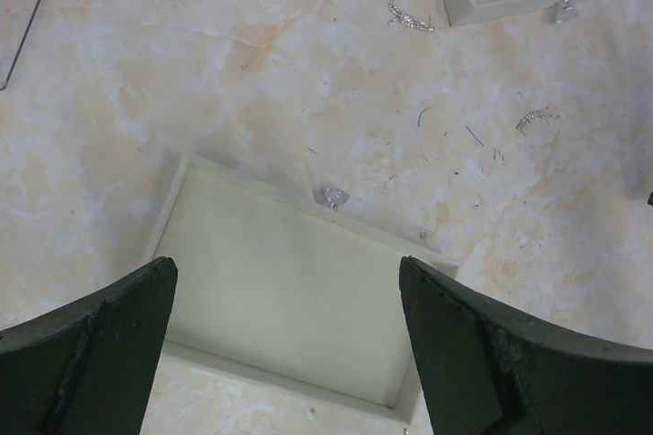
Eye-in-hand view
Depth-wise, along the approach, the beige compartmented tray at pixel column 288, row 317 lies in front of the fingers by 0.053 m.
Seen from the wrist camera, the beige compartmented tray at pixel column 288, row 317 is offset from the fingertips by 0.002 m to the right.
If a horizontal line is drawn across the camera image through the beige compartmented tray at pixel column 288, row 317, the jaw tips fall above it.
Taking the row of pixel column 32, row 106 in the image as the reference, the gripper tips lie below it.
